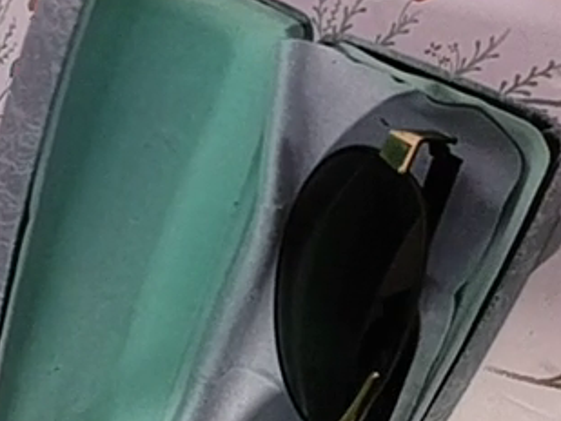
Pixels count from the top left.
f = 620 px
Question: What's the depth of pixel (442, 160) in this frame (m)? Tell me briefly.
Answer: Pixel (442, 160) sits about 0.120 m away.

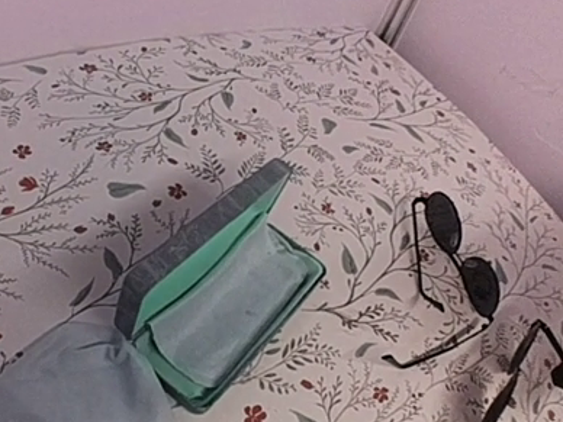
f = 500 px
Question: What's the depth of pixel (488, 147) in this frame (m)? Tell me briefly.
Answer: Pixel (488, 147) sits about 0.674 m away.

